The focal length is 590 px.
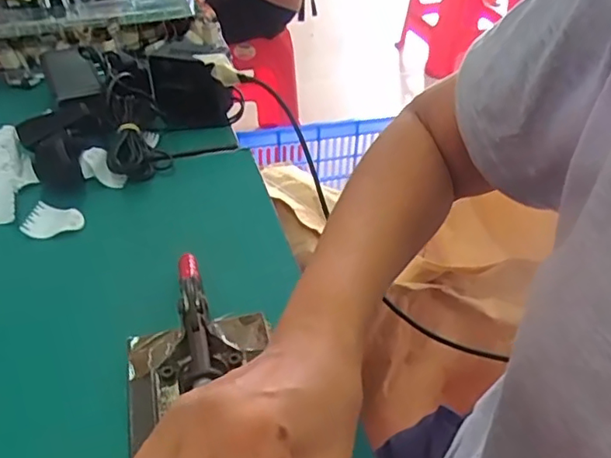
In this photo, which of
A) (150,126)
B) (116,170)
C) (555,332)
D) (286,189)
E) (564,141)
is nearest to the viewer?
(555,332)

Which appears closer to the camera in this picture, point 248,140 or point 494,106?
point 494,106

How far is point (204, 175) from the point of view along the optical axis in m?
0.586

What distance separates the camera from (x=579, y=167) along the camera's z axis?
294mm

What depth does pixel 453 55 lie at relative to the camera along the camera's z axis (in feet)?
8.491

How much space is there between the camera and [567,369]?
23.7 centimetres

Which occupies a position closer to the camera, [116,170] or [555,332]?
[555,332]

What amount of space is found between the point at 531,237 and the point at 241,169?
46.2cm

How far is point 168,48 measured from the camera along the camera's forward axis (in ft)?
2.050

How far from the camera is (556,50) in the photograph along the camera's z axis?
1.005 ft

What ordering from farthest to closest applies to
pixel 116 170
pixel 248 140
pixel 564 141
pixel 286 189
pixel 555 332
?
1. pixel 248 140
2. pixel 286 189
3. pixel 116 170
4. pixel 564 141
5. pixel 555 332

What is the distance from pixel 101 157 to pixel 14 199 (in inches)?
3.44

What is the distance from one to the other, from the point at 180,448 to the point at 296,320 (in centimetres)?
9.0

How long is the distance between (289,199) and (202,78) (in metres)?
0.179

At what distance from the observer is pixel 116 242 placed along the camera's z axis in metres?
0.534

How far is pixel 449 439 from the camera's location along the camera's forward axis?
0.506 metres

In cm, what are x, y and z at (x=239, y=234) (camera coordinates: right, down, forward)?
(-6.8, 0.6, 60.7)

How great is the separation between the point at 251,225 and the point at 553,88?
0.363 metres

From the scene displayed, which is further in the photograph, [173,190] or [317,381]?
[173,190]

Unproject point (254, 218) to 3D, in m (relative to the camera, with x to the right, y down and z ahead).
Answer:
(-0.054, -0.011, 0.615)

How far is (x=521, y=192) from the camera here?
1.189 feet

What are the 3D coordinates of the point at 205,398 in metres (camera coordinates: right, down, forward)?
(-0.042, 0.071, 0.246)

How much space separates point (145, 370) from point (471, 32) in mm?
2615
